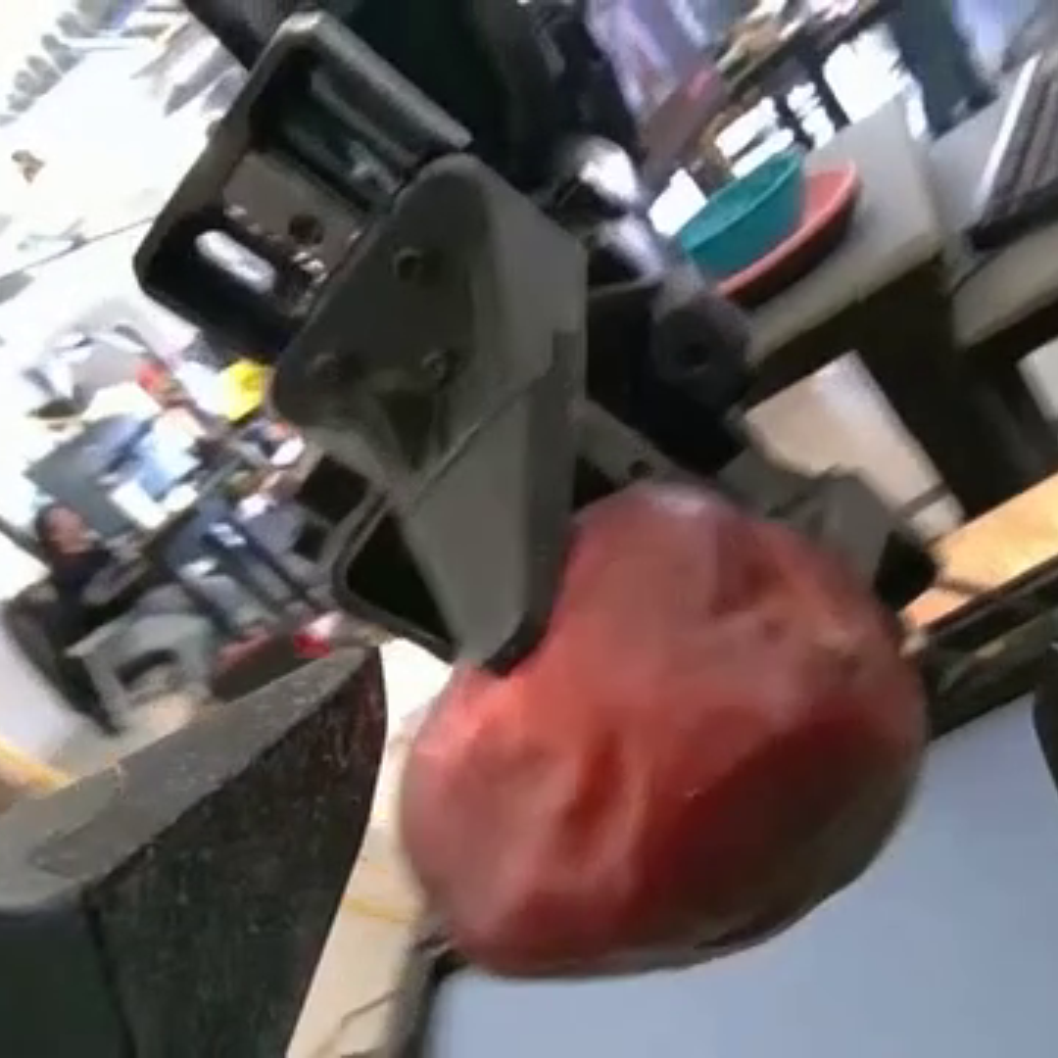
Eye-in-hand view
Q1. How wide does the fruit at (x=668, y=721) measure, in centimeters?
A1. 4.9

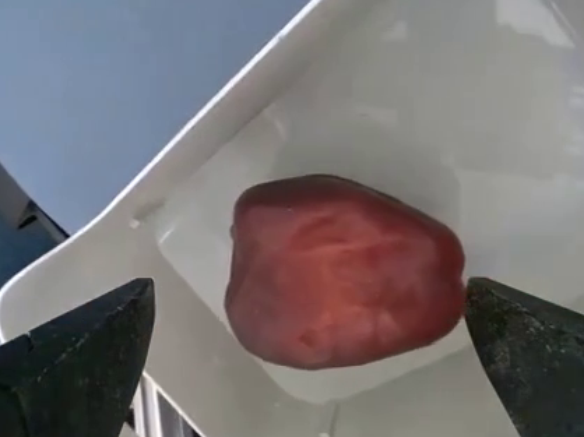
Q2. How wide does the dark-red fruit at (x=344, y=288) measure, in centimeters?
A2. 6.9

